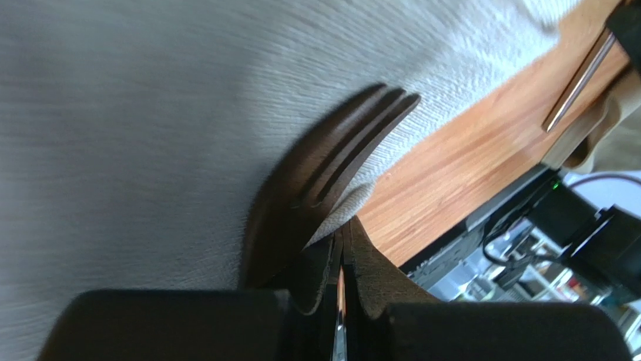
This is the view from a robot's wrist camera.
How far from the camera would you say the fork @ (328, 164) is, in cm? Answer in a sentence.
The camera is separated from the fork @ (328, 164) by 11.2 cm.
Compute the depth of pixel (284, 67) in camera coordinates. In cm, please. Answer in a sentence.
Looking through the camera, pixel (284, 67) is about 8.2 cm away.
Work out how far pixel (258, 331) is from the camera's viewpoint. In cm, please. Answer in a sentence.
The distance between the lens and pixel (258, 331) is 3.2 cm.
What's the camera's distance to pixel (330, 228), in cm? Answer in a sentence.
The distance from the camera to pixel (330, 228) is 12.1 cm.
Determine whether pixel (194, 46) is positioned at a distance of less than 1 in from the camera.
No.
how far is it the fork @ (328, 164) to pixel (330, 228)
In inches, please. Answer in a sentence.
The direct distance between the fork @ (328, 164) and pixel (330, 228) works out to 0.9 in.
